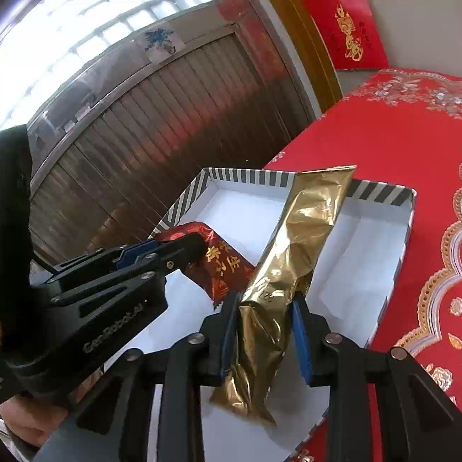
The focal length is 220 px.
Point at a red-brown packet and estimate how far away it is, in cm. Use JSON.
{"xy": [223, 270], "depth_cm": 14.7}
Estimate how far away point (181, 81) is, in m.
0.32
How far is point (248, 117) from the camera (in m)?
0.45
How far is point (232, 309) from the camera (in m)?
0.10
